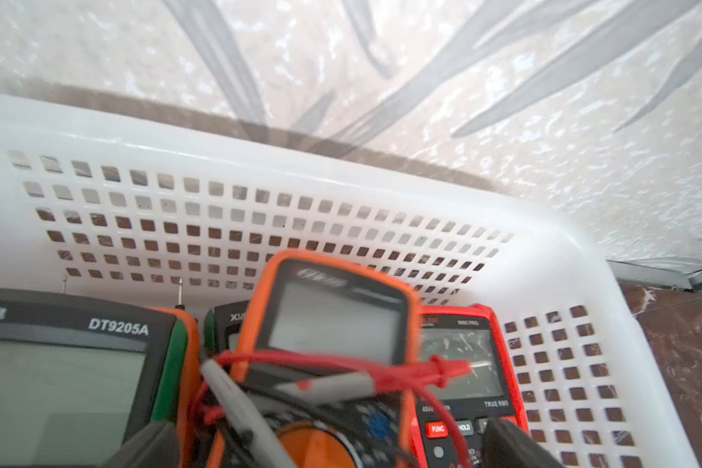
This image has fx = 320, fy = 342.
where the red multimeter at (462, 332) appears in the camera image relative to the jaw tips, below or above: above
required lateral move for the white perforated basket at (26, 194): left
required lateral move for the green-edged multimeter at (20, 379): left
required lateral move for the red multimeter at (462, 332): right
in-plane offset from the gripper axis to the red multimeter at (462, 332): 0.082 m to the right; 0.039 m down
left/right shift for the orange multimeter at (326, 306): 0.001 m to the left
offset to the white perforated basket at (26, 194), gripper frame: 0.129 m to the left; 0.049 m up; 0.070 m forward
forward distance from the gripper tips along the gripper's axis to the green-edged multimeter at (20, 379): 0.015 m
